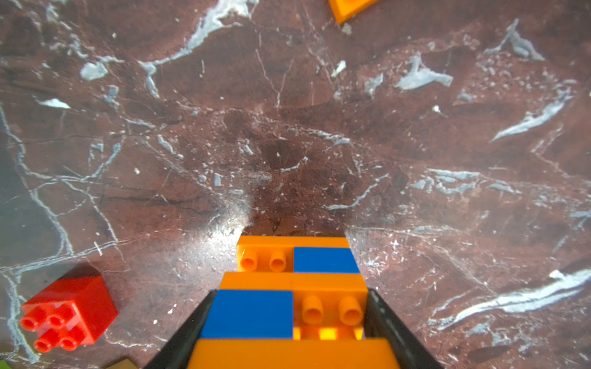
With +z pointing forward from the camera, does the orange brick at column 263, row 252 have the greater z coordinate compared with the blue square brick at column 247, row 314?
yes

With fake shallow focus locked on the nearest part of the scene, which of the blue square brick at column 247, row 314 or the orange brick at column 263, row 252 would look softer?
the orange brick

